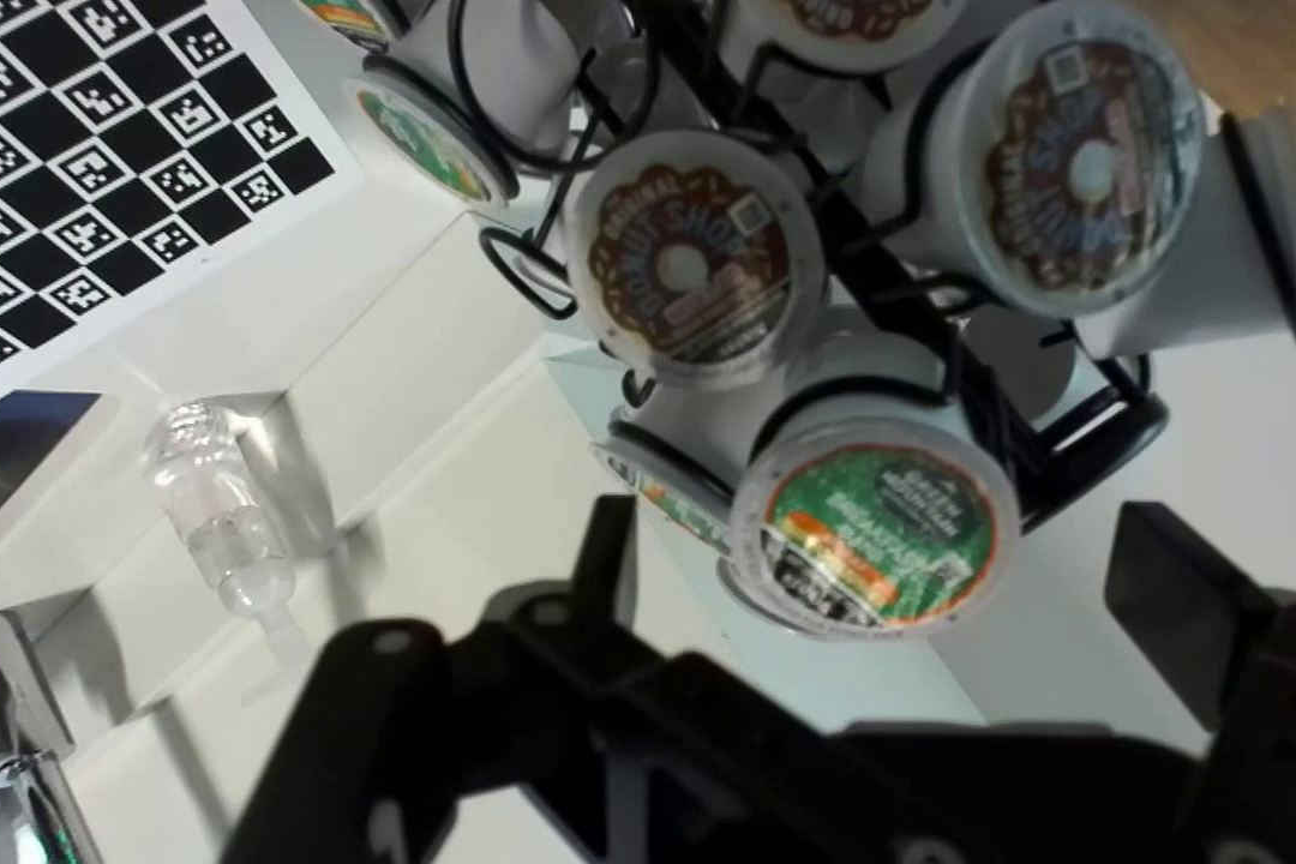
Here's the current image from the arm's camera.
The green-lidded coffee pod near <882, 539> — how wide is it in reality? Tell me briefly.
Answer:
Around 45 mm across.
